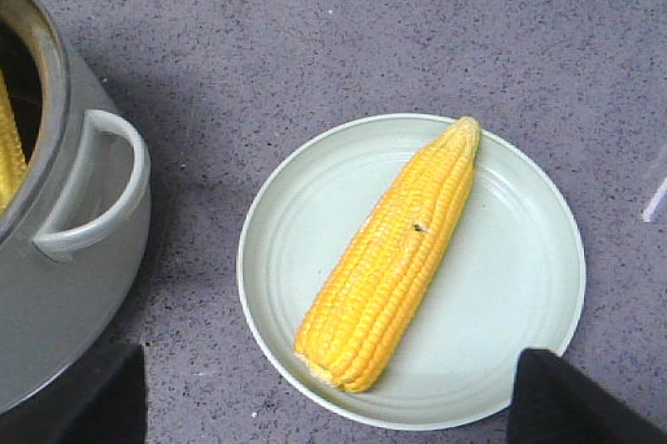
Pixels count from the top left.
Input: sideways move needed to align with the corn at (351,331)? Reply in plain English.
Output: The lateral move that lines the hand up with the corn at (351,331) is 1.0 cm right.
Input: How far sideways must you move the gripper to be aligned with the plate at (506,291)? Reply in plain English.
Output: The side-to-side move that centers the gripper on the plate at (506,291) is 10.1 cm right.
Input: How far is the corn at (351,331) in front of your fingers, counting only the direction they point? Reply in plain English.
Output: Only counting the approach direction, the corn at (351,331) is forward of the fingertip plane by 18.4 cm.
